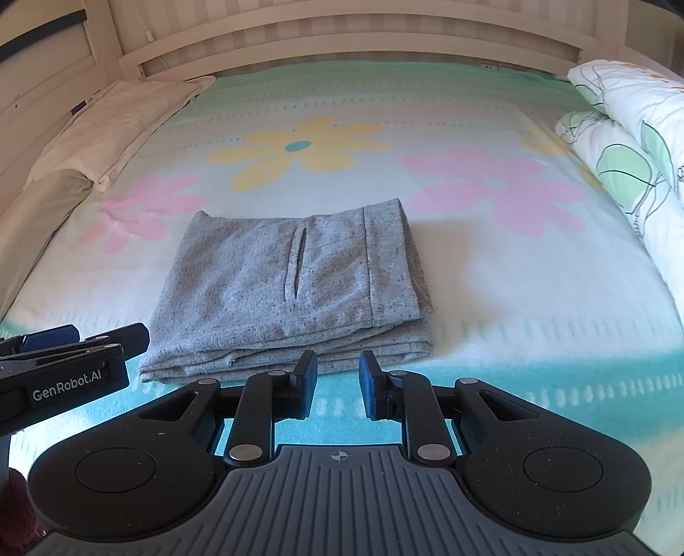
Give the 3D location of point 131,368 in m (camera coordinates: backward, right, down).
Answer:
(-0.307, -0.234, 0.087)

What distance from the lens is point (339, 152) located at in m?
0.541

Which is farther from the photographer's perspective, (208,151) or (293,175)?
(208,151)

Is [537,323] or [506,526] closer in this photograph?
[506,526]

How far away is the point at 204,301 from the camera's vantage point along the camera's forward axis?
34.8 cm

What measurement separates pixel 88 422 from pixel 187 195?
41.1 cm

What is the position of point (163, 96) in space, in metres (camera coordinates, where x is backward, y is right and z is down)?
(-0.833, -0.589, -0.645)

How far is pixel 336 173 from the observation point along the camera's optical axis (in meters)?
0.504

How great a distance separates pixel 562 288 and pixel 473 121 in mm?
446

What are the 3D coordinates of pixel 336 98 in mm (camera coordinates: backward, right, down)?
(-703, -10, -468)

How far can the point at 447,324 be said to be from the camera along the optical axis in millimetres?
310

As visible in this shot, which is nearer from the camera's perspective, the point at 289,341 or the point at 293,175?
the point at 289,341

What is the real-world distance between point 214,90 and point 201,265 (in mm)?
864

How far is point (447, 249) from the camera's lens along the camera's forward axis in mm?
374

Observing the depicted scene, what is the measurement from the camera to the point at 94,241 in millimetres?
488

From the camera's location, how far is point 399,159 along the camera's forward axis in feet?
1.665

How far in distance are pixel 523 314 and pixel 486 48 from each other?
95.3 centimetres

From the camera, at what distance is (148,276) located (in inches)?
16.29

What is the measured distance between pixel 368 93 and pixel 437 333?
66.2 cm

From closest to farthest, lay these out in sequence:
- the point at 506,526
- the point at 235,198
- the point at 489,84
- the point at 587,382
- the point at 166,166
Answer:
the point at 506,526 < the point at 587,382 < the point at 235,198 < the point at 166,166 < the point at 489,84

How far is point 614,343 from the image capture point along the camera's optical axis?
269 millimetres

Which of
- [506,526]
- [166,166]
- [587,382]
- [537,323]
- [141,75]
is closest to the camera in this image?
[506,526]

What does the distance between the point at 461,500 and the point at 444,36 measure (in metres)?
1.151
